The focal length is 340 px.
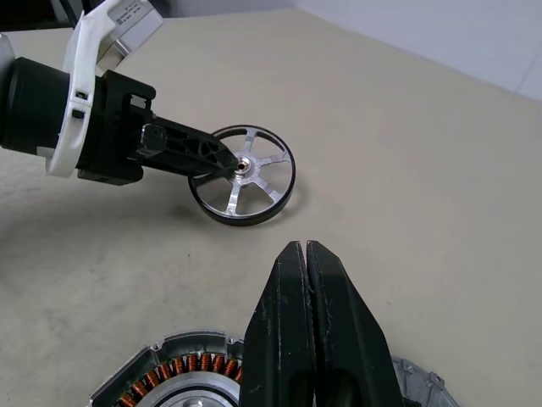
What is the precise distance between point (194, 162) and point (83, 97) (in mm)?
71

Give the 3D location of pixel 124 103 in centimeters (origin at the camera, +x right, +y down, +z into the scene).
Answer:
(-7.7, -5.6, 18.1)

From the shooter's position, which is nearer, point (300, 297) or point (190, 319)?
point (300, 297)

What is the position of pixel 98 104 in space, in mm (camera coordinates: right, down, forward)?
(-87, -53, 173)

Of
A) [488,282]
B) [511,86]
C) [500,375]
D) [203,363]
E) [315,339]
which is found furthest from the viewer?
[511,86]

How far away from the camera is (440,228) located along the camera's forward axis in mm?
250

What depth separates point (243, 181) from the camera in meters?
0.246

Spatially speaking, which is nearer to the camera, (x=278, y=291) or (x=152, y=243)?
(x=278, y=291)

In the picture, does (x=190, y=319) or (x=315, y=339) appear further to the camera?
(x=190, y=319)

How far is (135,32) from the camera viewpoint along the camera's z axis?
0.595 ft

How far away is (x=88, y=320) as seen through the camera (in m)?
0.172

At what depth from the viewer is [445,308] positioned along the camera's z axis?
195mm

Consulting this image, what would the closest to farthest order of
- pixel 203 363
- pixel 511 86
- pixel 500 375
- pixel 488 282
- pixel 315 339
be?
1. pixel 315 339
2. pixel 203 363
3. pixel 500 375
4. pixel 488 282
5. pixel 511 86

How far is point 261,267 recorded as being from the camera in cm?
21.0

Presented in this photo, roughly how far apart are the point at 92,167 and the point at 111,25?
0.075 metres

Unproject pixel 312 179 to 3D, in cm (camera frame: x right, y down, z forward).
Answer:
(4.0, -2.4, 28.8)

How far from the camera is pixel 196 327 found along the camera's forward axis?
0.572ft

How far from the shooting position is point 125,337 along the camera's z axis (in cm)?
16.6

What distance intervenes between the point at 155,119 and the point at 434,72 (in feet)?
1.774

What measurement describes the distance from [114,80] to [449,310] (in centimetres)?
22.8

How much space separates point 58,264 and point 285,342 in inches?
7.37

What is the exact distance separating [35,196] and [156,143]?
0.131 metres

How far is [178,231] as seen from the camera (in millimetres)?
228
